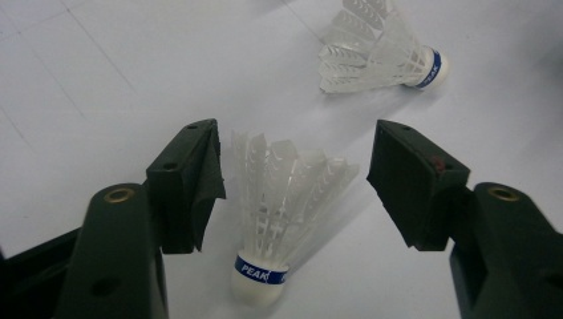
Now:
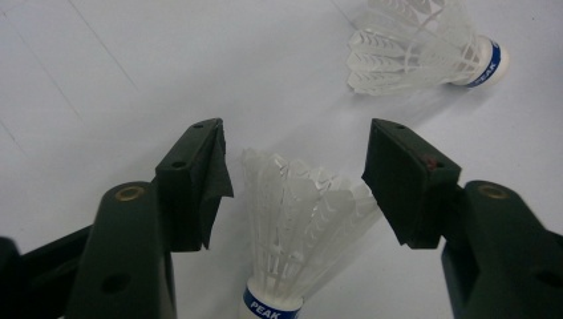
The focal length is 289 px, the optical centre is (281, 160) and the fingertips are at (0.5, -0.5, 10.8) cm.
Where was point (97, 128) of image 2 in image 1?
[100, 126]
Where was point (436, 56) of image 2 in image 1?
[391, 64]
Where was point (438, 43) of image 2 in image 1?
[392, 53]
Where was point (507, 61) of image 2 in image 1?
[448, 65]
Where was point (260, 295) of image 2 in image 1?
[250, 259]
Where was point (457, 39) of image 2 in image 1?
[406, 49]
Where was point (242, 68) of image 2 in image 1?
[229, 75]
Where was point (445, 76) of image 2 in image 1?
[400, 79]
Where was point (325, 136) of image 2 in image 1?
[303, 130]
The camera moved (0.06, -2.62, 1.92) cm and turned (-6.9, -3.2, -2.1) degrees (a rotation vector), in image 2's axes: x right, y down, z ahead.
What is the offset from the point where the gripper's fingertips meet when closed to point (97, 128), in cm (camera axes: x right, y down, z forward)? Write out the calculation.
In image 1: (100, 126)
Lens distortion: small
With the camera's turn undone = (100, 126) rotated by (6.9, 3.2, 2.1) degrees = (120, 85)
Shift in y = 85 - 128 = -43 px
Pixels from centre = 85 - 160 = -75 px
Depth = (focal length × move down - pixels from centre × move ahead) / shift = (289 × (-2.62) - (-75) × 1.92) / (-43) = (-757.18 - (-144)) / (-43) = -613.18 / (-43) = 14.3 cm
Right of the camera = (x - centre x) × depth / focal length = (97 - 281) × 14.3 / 289 = -9.1 cm
Down from the camera = (y - centre y) × depth / focal length = (128 - 160) × 14.3 / 289 = -1.6 cm
Offset = (right, down, depth) - fingertips = (-9.1, -1.6, 14.3) - (0.5, -0.5, 10.8) = (-9.6, -1.1, 3.5) cm
Between the fingers? no
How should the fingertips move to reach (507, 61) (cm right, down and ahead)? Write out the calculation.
In image 1: (448, 65)
Lens distortion: small
With the camera's turn undone = (448, 65) rotated by (6.9, 3.2, 2.1) degrees = (484, 27)
Shift in y = 27 - 61 = -34 px
Pixels from centre = 27 - 160 = -133 px
Depth = (focal length × move down - pixels from centre × move ahead) / shift = (289 × (-2.62) - (-133) × 1.92) / (-34) = (-757.18 - (-255.36)) / (-34) = -501.82 / (-34) = 14.8 cm
Right of the camera = (x - centre x) × depth / focal length = (507 - 281) × 14.8 / 289 = 11.6 cm
Down from the camera = (y - centre y) × depth / focal length = (61 - 160) × 14.8 / 289 = -5.1 cm
Offset = (right, down, depth) - fingertips = (11.6, -5.1, 14.8) - (0.5, -0.5, 10.8) = (11.1, -4.6, 4.0) cm
Between the fingers? no
